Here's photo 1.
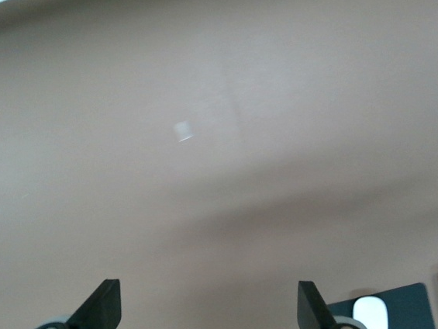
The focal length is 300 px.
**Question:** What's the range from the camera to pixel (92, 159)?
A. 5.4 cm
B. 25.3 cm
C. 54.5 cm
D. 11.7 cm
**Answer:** C.

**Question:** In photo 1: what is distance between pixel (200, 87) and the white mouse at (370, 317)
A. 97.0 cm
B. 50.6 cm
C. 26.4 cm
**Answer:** B.

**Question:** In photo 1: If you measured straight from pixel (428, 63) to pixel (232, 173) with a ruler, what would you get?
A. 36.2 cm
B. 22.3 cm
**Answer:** A.

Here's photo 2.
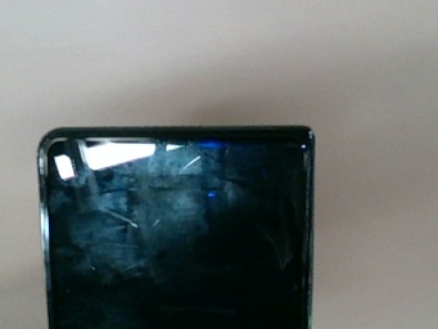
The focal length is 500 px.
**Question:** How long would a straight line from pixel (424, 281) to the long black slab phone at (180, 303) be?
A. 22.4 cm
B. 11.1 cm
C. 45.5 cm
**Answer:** A.

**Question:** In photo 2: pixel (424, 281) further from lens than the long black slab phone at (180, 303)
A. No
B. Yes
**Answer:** B.

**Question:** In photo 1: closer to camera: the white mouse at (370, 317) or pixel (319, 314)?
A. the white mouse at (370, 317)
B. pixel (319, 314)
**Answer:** B.

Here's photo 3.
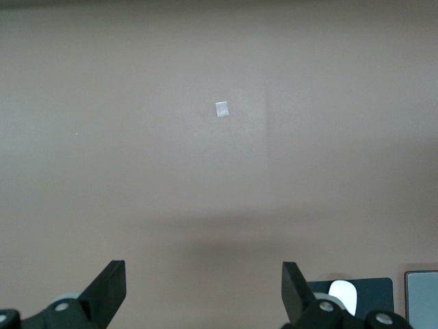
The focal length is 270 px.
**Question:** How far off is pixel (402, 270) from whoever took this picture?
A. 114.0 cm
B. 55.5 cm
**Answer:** B.

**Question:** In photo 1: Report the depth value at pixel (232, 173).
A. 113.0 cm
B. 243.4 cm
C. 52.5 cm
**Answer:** C.

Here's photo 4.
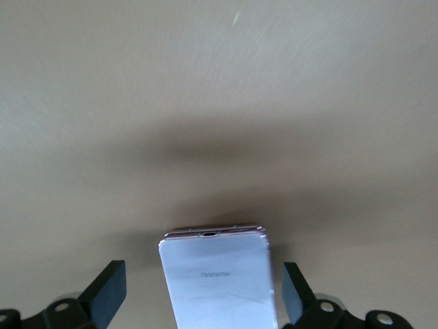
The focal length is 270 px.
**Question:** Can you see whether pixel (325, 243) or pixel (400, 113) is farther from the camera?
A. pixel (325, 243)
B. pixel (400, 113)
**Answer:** A.

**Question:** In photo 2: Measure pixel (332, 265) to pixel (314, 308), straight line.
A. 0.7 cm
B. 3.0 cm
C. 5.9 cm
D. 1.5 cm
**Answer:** B.

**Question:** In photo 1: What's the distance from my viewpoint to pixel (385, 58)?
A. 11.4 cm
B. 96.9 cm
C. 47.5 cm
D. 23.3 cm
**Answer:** C.

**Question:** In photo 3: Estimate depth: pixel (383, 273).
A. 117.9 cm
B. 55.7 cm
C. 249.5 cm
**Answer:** B.

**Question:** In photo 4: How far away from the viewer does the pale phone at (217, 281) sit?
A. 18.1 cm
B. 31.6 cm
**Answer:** A.

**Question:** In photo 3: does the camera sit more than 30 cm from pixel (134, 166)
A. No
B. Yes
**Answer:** B.

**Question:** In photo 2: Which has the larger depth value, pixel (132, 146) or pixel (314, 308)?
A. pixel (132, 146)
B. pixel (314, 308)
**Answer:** B.

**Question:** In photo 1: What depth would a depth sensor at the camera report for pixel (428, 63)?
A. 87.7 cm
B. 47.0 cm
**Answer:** B.

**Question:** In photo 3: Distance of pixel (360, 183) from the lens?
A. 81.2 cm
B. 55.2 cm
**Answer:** B.

